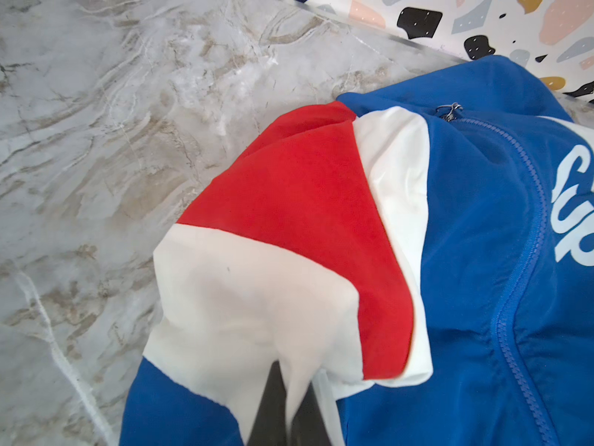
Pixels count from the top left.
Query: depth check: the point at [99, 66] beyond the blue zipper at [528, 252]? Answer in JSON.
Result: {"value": true}
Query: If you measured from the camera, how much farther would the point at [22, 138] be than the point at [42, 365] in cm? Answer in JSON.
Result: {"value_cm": 4.1}
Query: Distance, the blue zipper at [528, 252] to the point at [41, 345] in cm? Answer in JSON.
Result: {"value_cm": 33.2}
